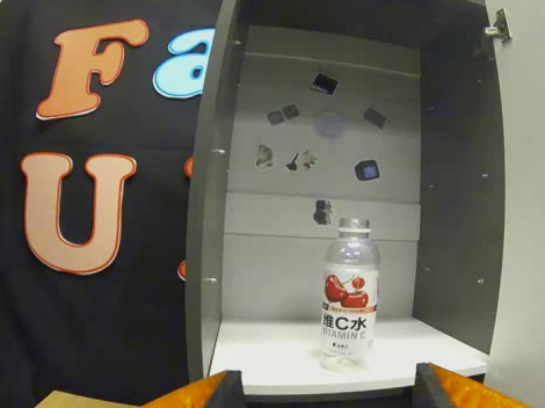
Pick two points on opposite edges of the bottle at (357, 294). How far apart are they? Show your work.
Physical span ≈ 6.3 cm
Endpoints: (322, 293), (377, 295)
Span in pixels = √((377 − 322)² + (295 − 293)²) = 55 px
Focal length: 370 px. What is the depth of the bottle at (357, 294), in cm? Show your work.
Distance from the camera = focal length × physical span ÷ span in pixels = 370 × 6.3 ÷ 55 = 42.4 cm
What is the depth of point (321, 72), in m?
0.670
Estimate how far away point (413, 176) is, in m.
0.690
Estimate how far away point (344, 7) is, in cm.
53.6
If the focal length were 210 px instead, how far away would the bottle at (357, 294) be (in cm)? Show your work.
Distance from the camera = focal length × physical span ÷ span in pixels = 210 × 6.3 ÷ 55 = 24.1 cm
